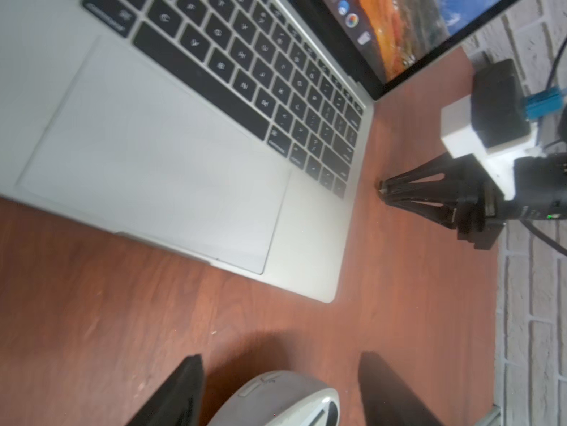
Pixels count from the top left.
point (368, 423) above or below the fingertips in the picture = Below.
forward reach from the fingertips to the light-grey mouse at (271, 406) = 2.3 cm.
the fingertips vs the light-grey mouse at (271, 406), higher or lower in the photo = Higher.
